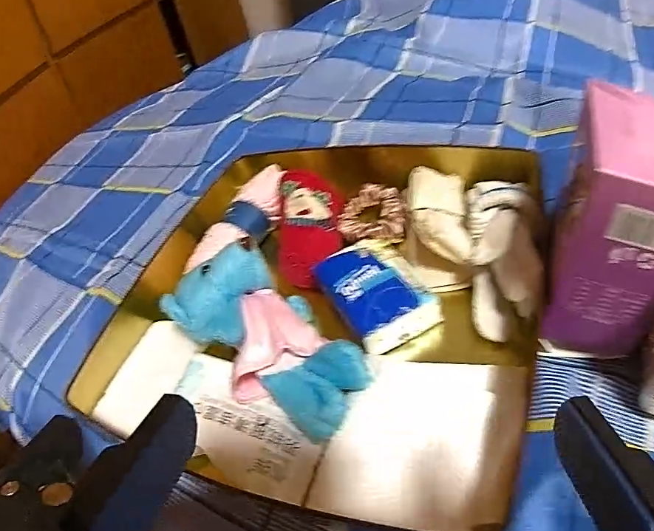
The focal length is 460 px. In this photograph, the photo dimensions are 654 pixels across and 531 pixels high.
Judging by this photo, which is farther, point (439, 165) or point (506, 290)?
point (439, 165)

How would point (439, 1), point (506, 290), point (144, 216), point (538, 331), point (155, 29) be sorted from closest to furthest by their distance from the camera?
1. point (538, 331)
2. point (506, 290)
3. point (144, 216)
4. point (439, 1)
5. point (155, 29)

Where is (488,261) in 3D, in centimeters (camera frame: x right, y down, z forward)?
(9.9, -0.3, 26.6)

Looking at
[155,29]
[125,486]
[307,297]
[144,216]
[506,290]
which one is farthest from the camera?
[155,29]

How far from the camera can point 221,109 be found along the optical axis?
25.71 inches

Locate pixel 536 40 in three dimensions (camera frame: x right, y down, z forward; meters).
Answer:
(0.296, -0.328, 0.548)

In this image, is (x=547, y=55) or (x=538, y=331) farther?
(x=547, y=55)

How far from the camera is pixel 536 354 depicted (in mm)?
198

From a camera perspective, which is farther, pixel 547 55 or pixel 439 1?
pixel 439 1

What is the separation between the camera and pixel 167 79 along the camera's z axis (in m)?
1.176

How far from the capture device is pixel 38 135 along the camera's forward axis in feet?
2.776

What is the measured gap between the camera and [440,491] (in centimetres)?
19.8

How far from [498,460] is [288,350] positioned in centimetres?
12.8

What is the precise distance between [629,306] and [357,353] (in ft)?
0.473

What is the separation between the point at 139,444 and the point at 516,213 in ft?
0.865

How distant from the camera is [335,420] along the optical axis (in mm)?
223

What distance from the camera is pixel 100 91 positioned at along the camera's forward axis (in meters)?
0.978

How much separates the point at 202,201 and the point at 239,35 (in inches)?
50.12

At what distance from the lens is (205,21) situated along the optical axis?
123.3 cm

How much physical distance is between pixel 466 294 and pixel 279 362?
0.132 m

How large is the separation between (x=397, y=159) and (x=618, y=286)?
216mm

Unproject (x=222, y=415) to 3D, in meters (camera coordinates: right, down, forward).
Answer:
(-0.061, 0.085, 0.245)

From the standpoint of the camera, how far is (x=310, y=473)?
225 mm
